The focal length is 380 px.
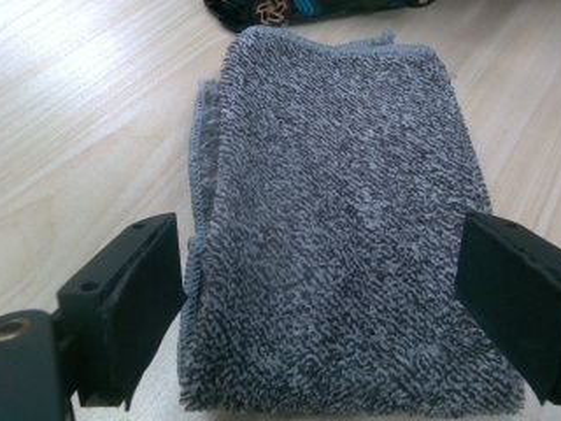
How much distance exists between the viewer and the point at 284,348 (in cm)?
11.2

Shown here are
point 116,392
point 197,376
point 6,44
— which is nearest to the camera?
point 116,392

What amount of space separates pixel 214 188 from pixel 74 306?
2.89 inches

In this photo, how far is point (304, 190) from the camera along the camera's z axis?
0.436 ft

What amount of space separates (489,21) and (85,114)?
22.4cm

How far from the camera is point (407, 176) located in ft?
0.450

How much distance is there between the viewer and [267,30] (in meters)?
0.165

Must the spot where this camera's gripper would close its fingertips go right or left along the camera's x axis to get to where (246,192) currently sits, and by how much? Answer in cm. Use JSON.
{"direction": "left", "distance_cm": 2.2}

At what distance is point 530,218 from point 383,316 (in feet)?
0.286

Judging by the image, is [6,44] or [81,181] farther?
[6,44]

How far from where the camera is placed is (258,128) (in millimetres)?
144

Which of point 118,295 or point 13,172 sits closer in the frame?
point 118,295

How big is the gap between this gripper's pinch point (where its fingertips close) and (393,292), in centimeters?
3.2

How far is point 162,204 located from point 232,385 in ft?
0.266

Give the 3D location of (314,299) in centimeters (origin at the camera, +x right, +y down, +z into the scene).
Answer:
(1.0, 2.7, 11.7)

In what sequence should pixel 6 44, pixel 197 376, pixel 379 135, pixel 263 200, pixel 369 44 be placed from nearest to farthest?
pixel 197 376, pixel 263 200, pixel 379 135, pixel 369 44, pixel 6 44

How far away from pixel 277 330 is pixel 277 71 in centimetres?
10.5

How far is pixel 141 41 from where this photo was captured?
0.675ft

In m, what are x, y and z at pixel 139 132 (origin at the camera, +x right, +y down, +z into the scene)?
(-0.065, -0.036, 0.176)

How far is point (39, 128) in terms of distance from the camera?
0.580 ft

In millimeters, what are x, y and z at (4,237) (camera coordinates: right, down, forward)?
(-110, 11, 151)

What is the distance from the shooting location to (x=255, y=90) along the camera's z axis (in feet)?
0.500

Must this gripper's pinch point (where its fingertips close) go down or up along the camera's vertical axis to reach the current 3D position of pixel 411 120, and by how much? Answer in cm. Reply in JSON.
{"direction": "up", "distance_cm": 4.3}

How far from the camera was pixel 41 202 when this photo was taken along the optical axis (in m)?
0.159

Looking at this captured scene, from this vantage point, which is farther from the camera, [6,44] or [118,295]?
[6,44]

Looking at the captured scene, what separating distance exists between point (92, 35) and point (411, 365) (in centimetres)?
22.2

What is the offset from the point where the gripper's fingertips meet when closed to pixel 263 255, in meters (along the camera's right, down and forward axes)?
(-0.015, 0.006, 0.005)
